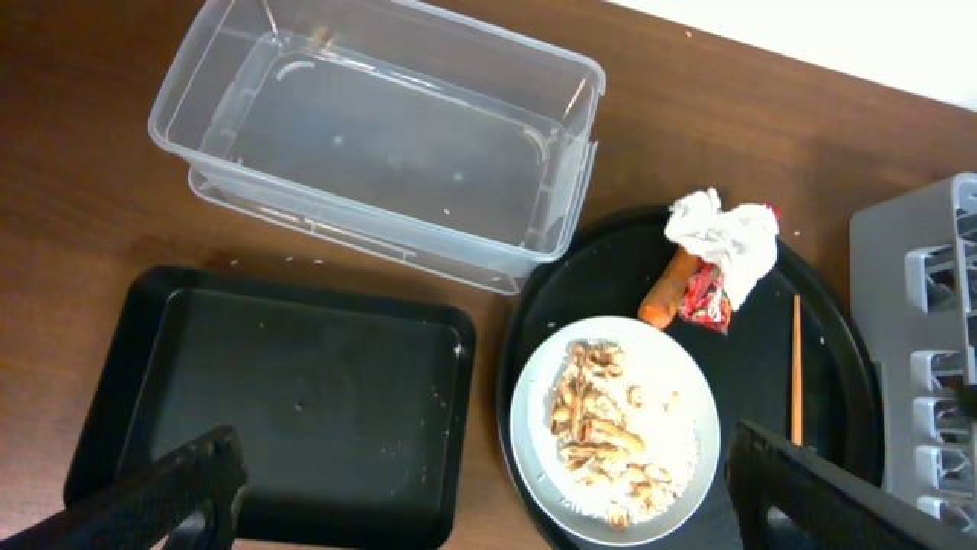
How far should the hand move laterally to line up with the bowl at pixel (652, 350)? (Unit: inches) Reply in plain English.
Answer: The off-center distance of the bowl at pixel (652, 350) from the gripper centerline is 5.8 in to the right.
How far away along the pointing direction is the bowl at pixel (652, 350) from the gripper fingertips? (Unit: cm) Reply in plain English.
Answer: Looking down the gripper's axis, the fingertips are behind the bowl at pixel (652, 350) by 30.4 cm.
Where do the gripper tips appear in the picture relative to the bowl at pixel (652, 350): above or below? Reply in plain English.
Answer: The gripper tips appear below the bowl at pixel (652, 350) in the picture.
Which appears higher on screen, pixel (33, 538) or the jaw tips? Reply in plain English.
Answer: In the photo, the jaw tips appear higher than pixel (33, 538).
